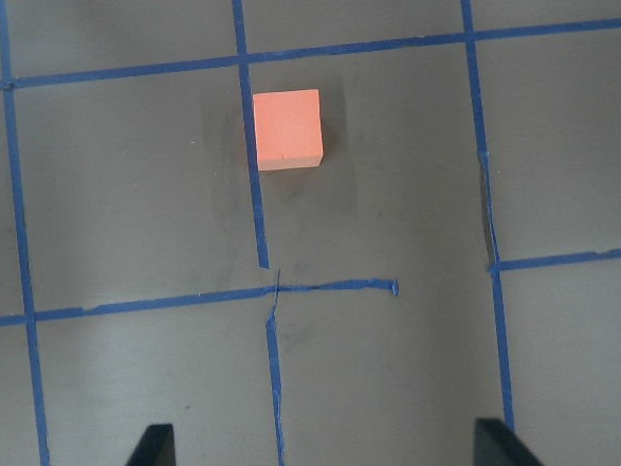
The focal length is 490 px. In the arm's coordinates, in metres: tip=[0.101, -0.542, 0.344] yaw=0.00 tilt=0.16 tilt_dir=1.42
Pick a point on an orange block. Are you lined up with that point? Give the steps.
Orange block: at (288, 131)
Going straight down, the gripper lands at: (292, 331)
Gap right in the image ≈ 0.000 m
Gap up in the image ≈ 0.187 m
Image right, in the arm's axes = (cos(yaw), sin(yaw)) = (cos(0.00), sin(0.00)) = (1.000, 0.000)
Image up, in the arm's axes = (-sin(yaw), cos(yaw)) = (0.000, 1.000)
Move = gap right * image right + gap up * image up = 0.000 * (1.000, 0.000) + 0.187 * (0.000, 1.000) = (0.000, 0.187) m
Goal = tip + move = (0.101, -0.542) + (0.000, 0.187) = (0.101, -0.355) m
Length of the move = sqrt(0.000^2 + 0.187^2) = 0.187 m
Lined up (within 0.02 m)? 0.187 >= 0.02, so no
